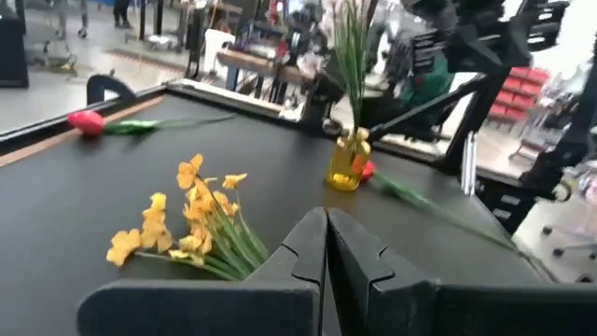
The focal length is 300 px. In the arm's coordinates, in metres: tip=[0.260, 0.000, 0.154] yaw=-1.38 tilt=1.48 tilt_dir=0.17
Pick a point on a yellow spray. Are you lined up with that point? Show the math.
Yellow spray: at (191, 224)
Going straight down, the gripper lands: below the image
Offset right in the image ≈ -0.093 m
Offset up in the image ≈ 0.169 m
Image right, in the arm's axes = (cos(yaw), sin(yaw)) = (cos(-1.38), sin(-1.38)) = (0.190, -0.982)
Image up, in the arm's axes = (-sin(yaw), cos(yaw)) = (0.982, 0.190)
Move = offset right · image right + offset up · image up = -0.093 · (0.190, -0.982) + 0.169 · (0.982, 0.190) = (0.148, 0.123) m
Goal = tip + move = (0.260, 0.000) + (0.148, 0.123) = (0.408, 0.123) m
Distance to move = √(0.148² + 0.123²) = 0.192 m
Lined up (within 0.02 m)? 0.192 ≥ 0.02, so no
